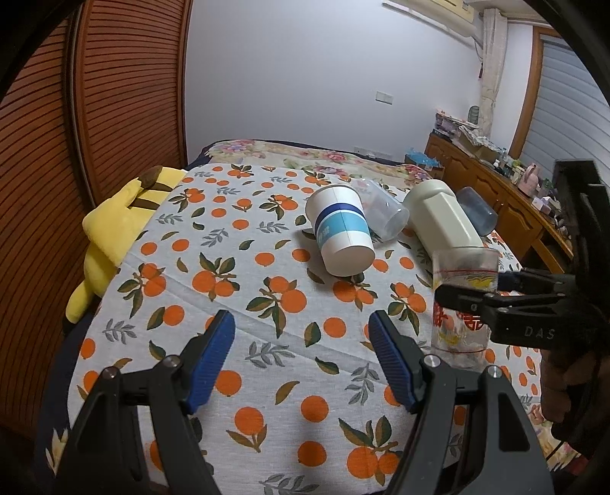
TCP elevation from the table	6.7 centimetres
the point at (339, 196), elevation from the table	6.3 centimetres
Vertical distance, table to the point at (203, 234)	0.0 centimetres
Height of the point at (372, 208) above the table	3.9 centimetres
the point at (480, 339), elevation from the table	5.6 centimetres
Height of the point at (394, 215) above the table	4.2 centimetres
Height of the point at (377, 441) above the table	0.0 centimetres
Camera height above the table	18.0 centimetres
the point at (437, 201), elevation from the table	7.5 centimetres
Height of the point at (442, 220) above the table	6.4 centimetres
